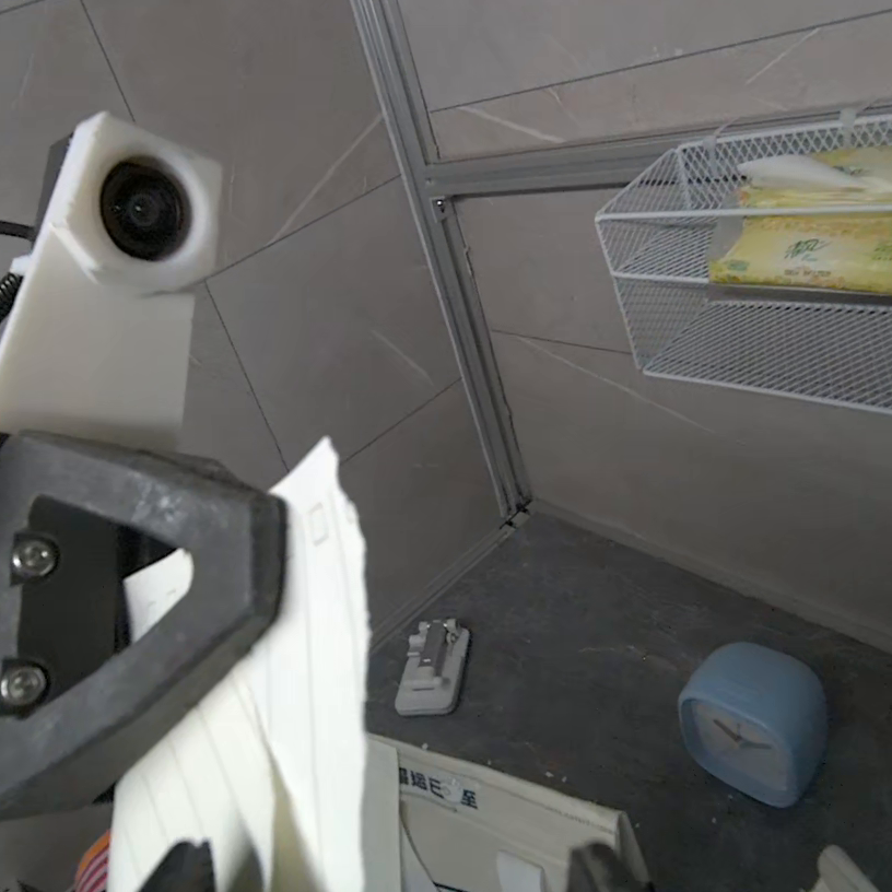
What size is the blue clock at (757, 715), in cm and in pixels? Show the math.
Physical span ≈ 10.6 cm
Opposite edges: (721, 778), (791, 657)
Span in the image = √((791 - 721)² + (778 - 657)²) = 140 px
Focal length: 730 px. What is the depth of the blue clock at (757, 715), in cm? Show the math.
Depth = focal length · physical span / span in the image = 730 · 10.6 / 140 = 55.3 cm
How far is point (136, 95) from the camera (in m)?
0.671
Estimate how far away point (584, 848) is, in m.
0.092
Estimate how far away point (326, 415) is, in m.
0.847
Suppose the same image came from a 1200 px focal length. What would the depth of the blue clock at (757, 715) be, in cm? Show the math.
Depth = focal length · physical span / span in the image = 1200 · 10.6 / 140 = 90.9 cm
